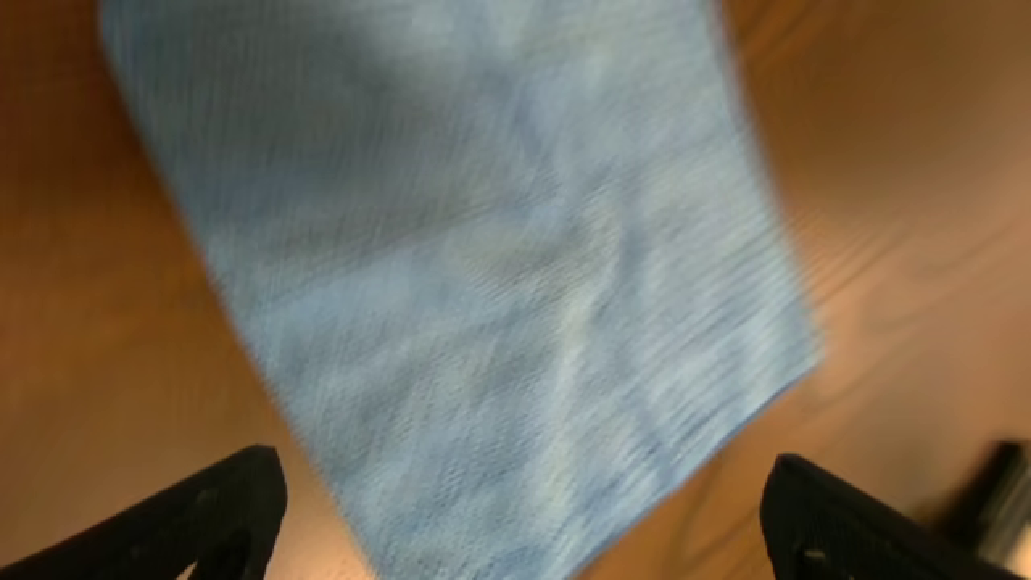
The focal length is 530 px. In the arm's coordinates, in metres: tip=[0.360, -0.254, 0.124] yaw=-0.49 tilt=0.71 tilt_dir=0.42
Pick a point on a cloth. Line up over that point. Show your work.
Cloth: pixel (459, 168)
Going straight down, the gripper lands at: (364, 397)
Offset right in the picture ~ 0.039 m
Offset up in the picture ~ 0.100 m
Picture right, in the arm's axes = (cos(yaw), sin(yaw)) = (cos(-0.49), sin(-0.49)) = (0.882, -0.471)
Picture up, in the arm's axes = (-sin(yaw), cos(yaw)) = (0.471, 0.882)
Move = offset right * picture right + offset up * picture up = 0.039 * (0.882, -0.471) + 0.100 * (0.471, 0.882) = (0.081, 0.070) m
New position = tip + move = (0.360, -0.254) + (0.081, 0.070) = (0.441, -0.184) m
Distance to move = sqrt(0.081**2 + 0.070**2) = 0.107 m
Lined up before the move (within 0.02 m)? 0.107 >= 0.02, so no
